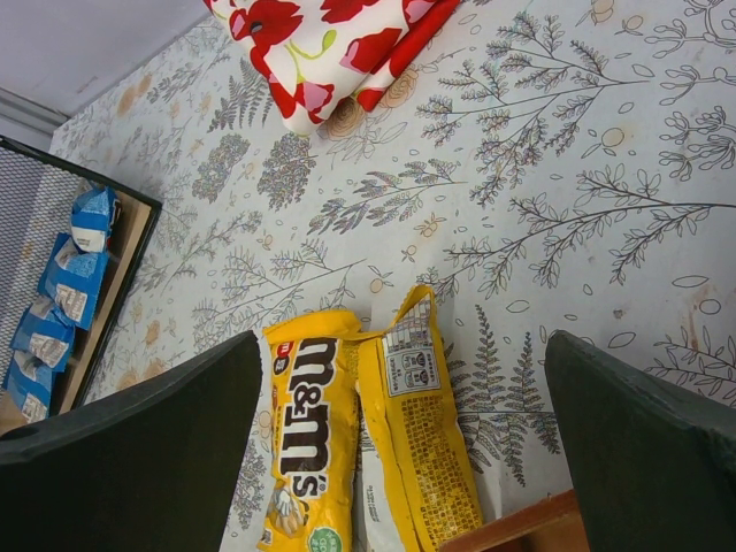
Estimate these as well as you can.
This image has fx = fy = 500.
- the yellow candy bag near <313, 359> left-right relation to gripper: left
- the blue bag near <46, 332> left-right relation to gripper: left
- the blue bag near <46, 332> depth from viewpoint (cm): 43.2
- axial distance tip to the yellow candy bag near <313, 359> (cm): 5.2
